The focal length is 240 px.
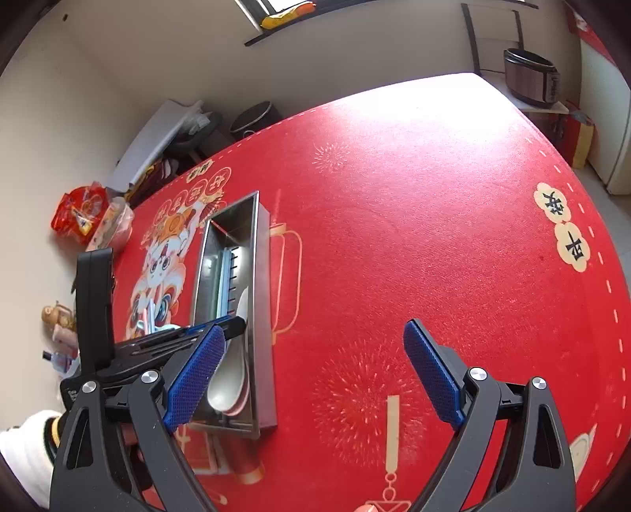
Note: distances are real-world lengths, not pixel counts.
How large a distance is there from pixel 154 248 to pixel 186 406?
521mm

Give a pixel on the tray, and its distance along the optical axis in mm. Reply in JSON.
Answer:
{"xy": [262, 315], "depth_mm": 241}

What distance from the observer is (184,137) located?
0.934m

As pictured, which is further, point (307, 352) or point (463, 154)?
point (463, 154)

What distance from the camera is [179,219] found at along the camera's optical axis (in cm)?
47.6

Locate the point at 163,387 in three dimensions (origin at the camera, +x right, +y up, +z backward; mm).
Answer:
(-53, -45, -67)

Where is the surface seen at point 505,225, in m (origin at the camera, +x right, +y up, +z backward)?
(0.194, 0.036, -0.184)

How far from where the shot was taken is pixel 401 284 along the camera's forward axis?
21.2cm

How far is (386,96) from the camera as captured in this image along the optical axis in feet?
1.209

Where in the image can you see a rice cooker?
(531, 77)

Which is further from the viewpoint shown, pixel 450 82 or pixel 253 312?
pixel 450 82

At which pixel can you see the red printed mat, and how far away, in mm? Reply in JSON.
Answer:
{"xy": [434, 221], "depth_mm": 224}

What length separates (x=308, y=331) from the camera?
0.231 m

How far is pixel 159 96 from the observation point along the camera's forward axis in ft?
3.032

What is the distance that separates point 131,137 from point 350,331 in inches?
58.06

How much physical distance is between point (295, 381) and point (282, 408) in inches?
1.22

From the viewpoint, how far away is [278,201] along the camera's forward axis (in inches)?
13.54

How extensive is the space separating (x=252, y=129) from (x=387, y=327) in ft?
3.464

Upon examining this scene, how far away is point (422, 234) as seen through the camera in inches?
8.81

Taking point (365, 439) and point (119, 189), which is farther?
point (119, 189)
